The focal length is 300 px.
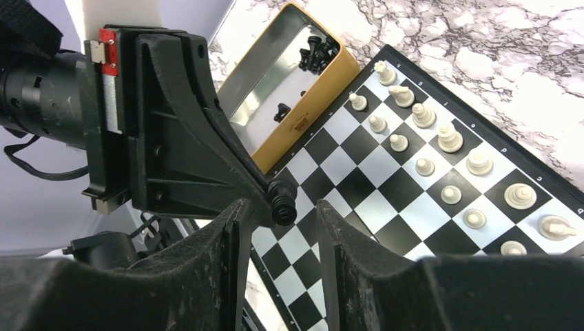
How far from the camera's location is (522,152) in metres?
0.234

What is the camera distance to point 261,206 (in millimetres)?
180

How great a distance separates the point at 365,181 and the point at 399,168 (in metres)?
0.036

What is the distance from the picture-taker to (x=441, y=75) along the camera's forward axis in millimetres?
293

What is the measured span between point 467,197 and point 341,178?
0.118 m

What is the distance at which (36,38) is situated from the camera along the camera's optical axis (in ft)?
0.527

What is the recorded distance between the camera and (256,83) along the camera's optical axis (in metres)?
0.427

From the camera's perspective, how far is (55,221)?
596mm

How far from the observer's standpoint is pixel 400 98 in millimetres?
283

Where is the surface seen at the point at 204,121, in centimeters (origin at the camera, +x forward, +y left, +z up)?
(16.5, 4.9, 2.5)

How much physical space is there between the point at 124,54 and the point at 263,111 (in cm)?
28.2

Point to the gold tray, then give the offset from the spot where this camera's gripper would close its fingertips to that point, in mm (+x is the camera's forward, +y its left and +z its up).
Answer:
[304,124], offset (196, -17, 68)

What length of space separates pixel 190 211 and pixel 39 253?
63.3cm

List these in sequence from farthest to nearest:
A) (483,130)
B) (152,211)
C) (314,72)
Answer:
(314,72), (483,130), (152,211)

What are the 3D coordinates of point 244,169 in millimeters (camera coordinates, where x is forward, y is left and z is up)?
(176, 29, -2)

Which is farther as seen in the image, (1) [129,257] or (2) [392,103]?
(1) [129,257]

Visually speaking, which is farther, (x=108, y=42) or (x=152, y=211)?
(x=152, y=211)

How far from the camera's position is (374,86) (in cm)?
31.3
